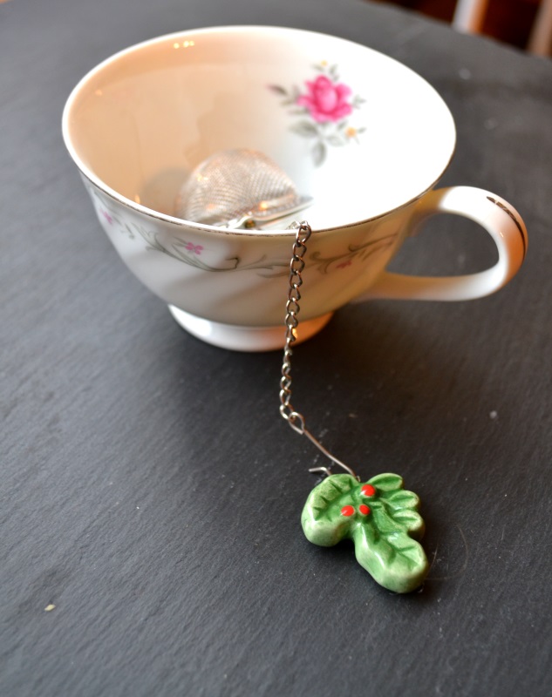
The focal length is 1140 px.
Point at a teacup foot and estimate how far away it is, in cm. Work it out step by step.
Location: (245, 333)
Opposite edges: (180, 326), (316, 333)
Size in pixels = √((316 - 180)² + (333 - 326)²) = 136 px
Physical size ≈ 3.6 cm
Distance from the camera = focal length · physical size / size in pixels = 1140 · 3.6 / 136 = 30.2 cm
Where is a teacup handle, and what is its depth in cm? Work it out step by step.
Location: (470, 282)
Opposite edges: (357, 300), (515, 211)
Size in pixels = √((515 - 357)² + (300 - 211)²) = 181 px
Physical size ≈ 4.4 cm
Distance from the camera = focal length · physical size / size in pixels = 1140 · 4.4 / 181 = 27.7 cm
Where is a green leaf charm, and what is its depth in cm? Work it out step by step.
Location: (371, 526)
Opposite edges: (317, 485), (427, 570)
Size in pixels = √((427 - 317)² + (570 - 485)²) = 139 px
Physical size ≈ 3.1 cm
Distance from the camera = focal length · physical size / size in pixels = 1140 · 3.1 / 139 = 25.4 cm
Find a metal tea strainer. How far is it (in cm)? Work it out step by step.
Location: (239, 192)
Opposite edges: (180, 192), (309, 197)
Size in pixels = √((309 - 180)² + (197 - 192)²) = 129 px
Physical size ≈ 3.5 cm
Distance from the camera = focal length · physical size / size in pixels = 1140 · 3.5 / 129 = 30.9 cm
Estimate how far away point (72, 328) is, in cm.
30.4
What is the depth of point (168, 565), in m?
0.254
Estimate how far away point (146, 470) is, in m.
0.272
